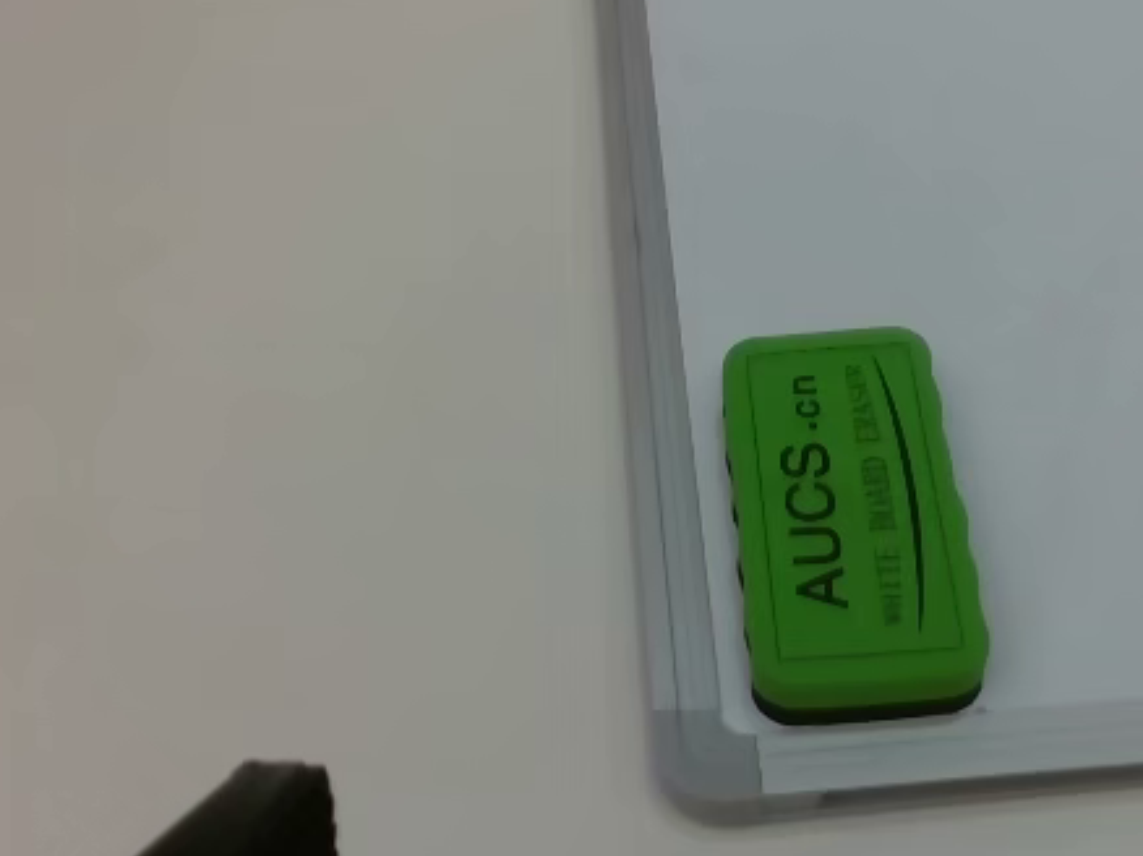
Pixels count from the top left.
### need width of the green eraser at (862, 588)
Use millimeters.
Maybe 57 millimeters.

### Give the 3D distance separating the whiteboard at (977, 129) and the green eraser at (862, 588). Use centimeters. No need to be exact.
Just about 19 centimeters.

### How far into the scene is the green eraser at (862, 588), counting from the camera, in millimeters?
About 384 millimeters from the camera.

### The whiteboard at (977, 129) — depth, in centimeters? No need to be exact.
Close to 51 centimeters.

